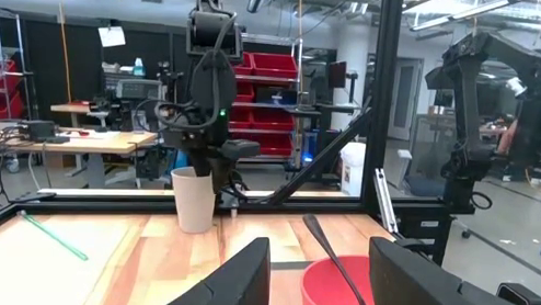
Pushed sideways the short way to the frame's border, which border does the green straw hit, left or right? left
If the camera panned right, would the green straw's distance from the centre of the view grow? yes
